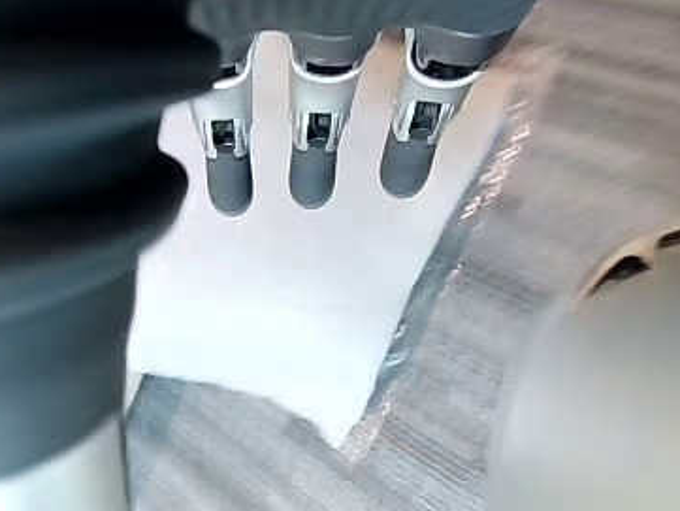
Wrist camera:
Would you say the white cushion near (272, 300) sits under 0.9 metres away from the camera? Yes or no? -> Yes.
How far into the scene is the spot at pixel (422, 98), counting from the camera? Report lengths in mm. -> 145 millimetres.
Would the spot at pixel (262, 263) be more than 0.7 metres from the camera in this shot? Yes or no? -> No.
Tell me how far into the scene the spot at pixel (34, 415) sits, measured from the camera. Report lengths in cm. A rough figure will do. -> 6 centimetres.
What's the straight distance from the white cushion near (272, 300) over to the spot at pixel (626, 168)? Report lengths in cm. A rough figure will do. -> 35 centimetres.
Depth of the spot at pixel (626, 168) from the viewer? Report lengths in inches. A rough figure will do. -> 22 inches.
